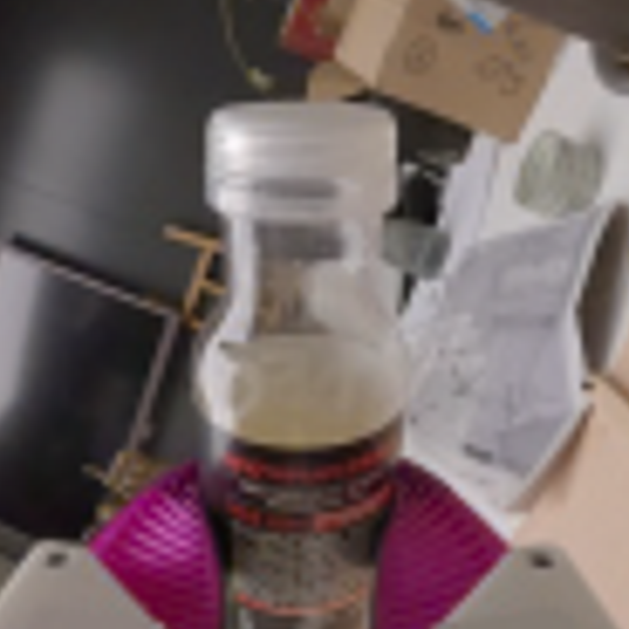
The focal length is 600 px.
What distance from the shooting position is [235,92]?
2358 mm

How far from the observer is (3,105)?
7.678 ft

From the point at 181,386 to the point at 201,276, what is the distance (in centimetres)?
52.6

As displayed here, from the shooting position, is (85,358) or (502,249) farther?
(85,358)

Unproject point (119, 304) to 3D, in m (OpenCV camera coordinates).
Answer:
(-0.834, -0.029, 2.477)

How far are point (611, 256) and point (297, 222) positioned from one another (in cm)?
44.7

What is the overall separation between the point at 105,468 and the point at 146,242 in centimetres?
109.6

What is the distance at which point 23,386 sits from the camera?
8.403 ft

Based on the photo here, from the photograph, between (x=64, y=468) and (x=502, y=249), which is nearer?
(x=502, y=249)

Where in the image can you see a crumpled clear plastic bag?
(523, 304)

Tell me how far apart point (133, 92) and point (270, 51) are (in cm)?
61.5

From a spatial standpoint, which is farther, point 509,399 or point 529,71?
point 529,71

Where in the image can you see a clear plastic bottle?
(304, 358)

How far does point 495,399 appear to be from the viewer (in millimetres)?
583

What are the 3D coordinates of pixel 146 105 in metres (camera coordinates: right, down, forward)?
(-0.717, -0.872, 2.361)

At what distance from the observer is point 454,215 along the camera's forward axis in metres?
0.936

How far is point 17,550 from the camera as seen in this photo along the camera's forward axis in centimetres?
287.1

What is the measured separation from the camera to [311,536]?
0.390 feet

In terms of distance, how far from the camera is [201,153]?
2413 mm
